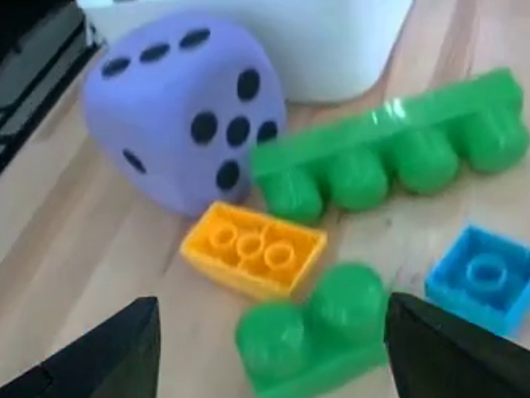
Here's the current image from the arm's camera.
Held up as a printed transparency and seen from its printed side, which side of the teal brick at <487, 276> would the short green brick at <310, 336> be on, left or right?
left
If the camera were pointing due south, would the short green brick at <310, 336> be west or east of the long green brick at <391, 153>?
east
Would the yellow brick at <254, 251> have a bigger row number than the long green brick at <391, 153> in an image array where row 0 is the top?
yes
Suppose wrapping paper unrolled sideways across the frame reached the teal brick at <487, 276> first and the yellow brick at <254, 251> second. Which edge, left or right, did it start at?
right
After turning the image a quarter turn counterclockwise, would the yellow brick at <254, 251> sit above or below the long green brick at <391, 153>?
below
